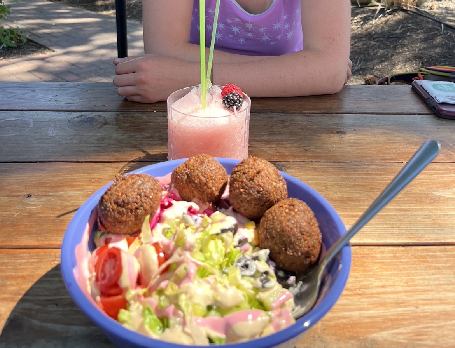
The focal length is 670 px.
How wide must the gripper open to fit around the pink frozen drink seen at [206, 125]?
The pink frozen drink seen at [206, 125] is approximately 79 millimetres in width.

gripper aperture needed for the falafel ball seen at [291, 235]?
The width across the falafel ball seen at [291, 235] works out to 45 millimetres.

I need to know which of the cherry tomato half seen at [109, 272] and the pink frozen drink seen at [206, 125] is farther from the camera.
Of the cherry tomato half seen at [109, 272] and the pink frozen drink seen at [206, 125], the one sitting further away is the pink frozen drink.

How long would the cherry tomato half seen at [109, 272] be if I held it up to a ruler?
Based on the photo, the length of the cherry tomato half seen at [109, 272] is estimated at 33 millimetres.

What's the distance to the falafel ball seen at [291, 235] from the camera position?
From the look of it, the falafel ball seen at [291, 235] is 483 millimetres from the camera.

